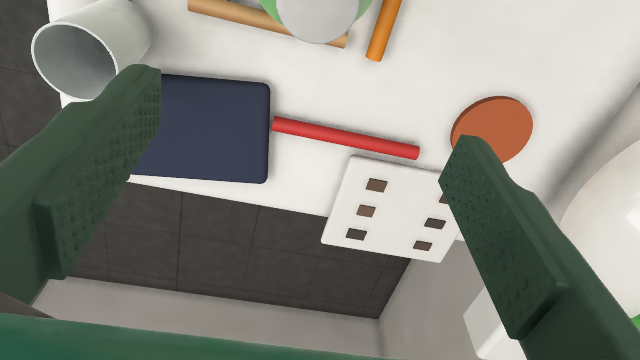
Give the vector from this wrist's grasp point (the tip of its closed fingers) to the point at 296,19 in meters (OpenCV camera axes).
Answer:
(-0.007, -0.044, 0.011)

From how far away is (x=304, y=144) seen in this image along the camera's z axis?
447mm

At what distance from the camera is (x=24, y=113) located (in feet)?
4.435

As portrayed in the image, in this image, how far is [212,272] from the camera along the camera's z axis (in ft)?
6.018

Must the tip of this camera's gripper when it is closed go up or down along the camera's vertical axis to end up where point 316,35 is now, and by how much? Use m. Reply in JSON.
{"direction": "up", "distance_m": 0.039}

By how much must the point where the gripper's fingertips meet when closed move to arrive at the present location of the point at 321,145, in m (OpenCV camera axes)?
(0.004, -0.020, 0.303)

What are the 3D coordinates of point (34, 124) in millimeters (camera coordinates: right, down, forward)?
(-968, -188, 1377)

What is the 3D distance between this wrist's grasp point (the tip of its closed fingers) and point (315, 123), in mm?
289

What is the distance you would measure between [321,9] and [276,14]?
0.073m

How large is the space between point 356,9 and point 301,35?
2.3cm

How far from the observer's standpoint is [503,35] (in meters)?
0.379

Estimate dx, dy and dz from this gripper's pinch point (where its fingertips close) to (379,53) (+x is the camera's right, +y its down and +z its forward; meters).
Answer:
(0.057, -0.098, 0.227)

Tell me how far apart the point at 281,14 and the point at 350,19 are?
2.7 cm

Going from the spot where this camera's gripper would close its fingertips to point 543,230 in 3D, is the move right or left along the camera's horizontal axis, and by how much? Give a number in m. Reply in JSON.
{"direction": "right", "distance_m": 0.061}

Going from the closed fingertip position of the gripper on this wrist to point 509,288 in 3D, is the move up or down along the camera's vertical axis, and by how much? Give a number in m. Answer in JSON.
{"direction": "down", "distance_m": 0.046}

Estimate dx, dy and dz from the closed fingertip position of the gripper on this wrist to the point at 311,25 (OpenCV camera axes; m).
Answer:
(-0.001, -0.042, 0.012)

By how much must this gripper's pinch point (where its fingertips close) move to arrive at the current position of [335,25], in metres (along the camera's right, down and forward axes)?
(0.008, -0.042, 0.013)

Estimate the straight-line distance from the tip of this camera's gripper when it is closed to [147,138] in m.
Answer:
0.055

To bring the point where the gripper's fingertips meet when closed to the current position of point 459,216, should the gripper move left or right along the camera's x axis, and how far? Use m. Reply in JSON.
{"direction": "right", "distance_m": 0.049}

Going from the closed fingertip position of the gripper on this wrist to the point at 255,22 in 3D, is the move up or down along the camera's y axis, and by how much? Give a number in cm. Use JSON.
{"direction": "up", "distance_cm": 12.0}
